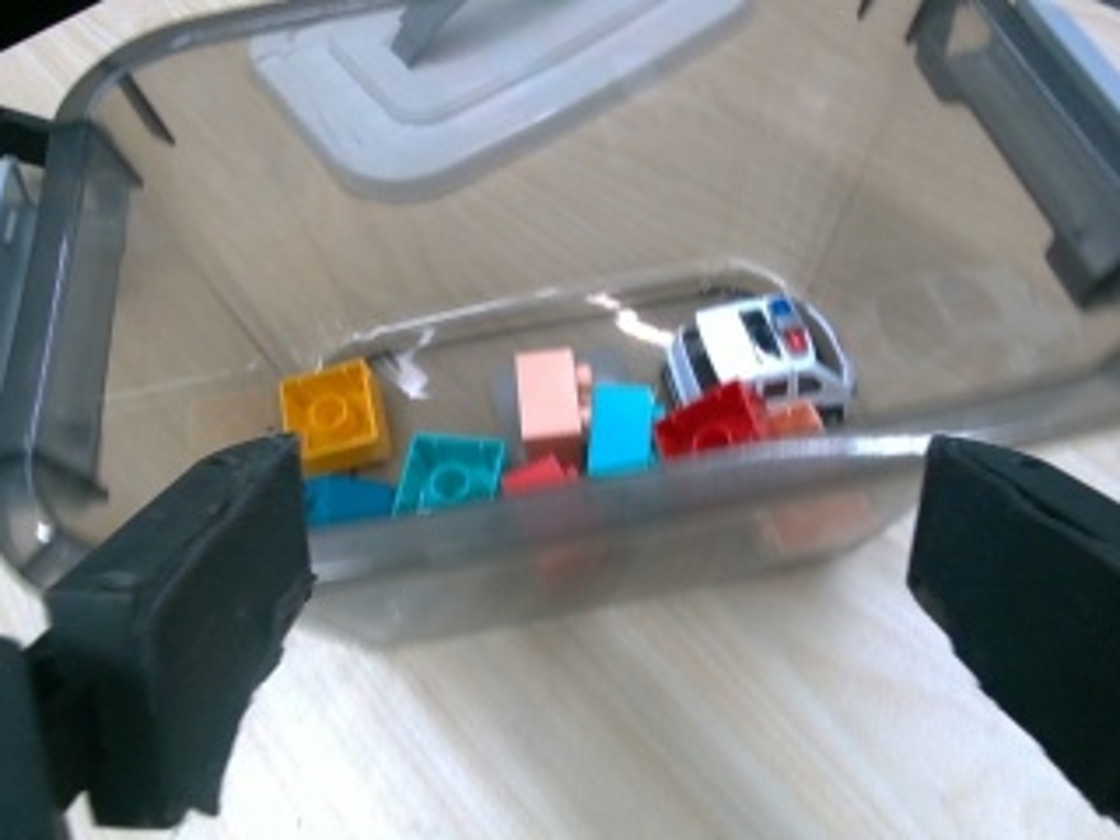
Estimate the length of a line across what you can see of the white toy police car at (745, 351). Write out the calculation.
Actual size ≈ 6.1 cm
Edge pixels: (672, 344), (849, 361)
Apparent size = sqrt((849 - 672)^2 + (361 - 344)^2) = 178 px
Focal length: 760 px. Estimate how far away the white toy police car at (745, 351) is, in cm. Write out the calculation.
Depth = focal length * actual size / apparent size = 760 * 6.1 / 178 = 26.0 cm
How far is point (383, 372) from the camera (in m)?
0.299
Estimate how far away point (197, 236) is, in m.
0.231
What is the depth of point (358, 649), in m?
0.249
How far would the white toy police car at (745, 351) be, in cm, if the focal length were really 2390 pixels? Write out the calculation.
Depth = focal length * actual size / apparent size = 2390 * 6.1 / 178 = 81.9 cm
